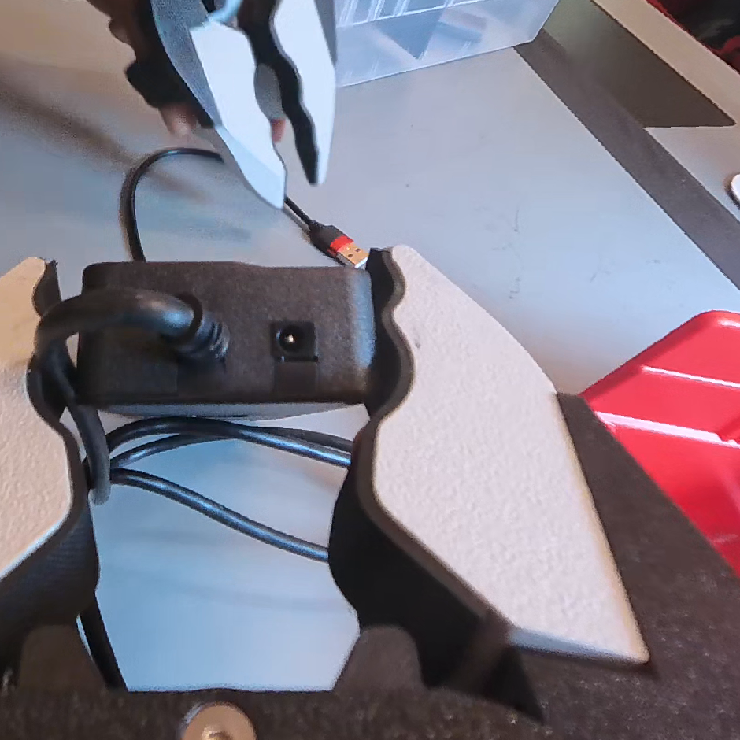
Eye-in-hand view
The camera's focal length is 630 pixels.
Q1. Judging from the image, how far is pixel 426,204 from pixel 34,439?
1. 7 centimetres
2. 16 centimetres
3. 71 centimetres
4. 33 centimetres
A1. 4

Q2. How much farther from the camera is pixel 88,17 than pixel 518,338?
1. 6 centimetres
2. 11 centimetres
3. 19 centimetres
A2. 1

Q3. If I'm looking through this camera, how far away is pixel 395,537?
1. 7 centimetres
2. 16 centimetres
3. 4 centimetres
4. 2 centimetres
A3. 1

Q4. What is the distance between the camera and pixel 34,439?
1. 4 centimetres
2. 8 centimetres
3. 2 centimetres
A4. 2

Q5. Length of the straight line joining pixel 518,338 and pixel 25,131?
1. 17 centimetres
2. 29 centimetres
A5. 2

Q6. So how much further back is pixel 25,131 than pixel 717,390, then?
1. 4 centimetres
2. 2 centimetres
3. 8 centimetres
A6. 3

